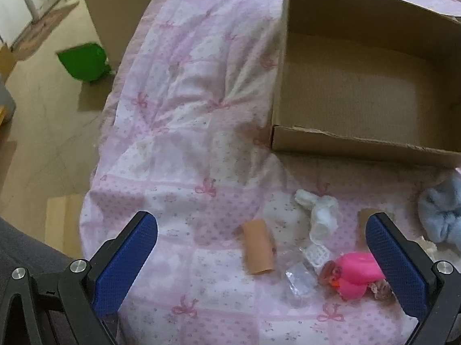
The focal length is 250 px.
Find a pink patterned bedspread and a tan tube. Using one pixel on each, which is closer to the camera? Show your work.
Pink patterned bedspread: at (199, 124), depth ~ 28.9 cm
Tan tube: at (258, 247), depth ~ 21.3 cm
Compare the depths: 21.3 < 28.9
Closer: tan tube
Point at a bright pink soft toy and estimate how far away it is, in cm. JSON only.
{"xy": [353, 274], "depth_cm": 18.1}
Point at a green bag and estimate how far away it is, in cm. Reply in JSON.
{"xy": [84, 63], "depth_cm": 87.8}
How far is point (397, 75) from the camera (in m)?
0.322
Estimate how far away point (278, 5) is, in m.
0.463
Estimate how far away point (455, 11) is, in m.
0.648
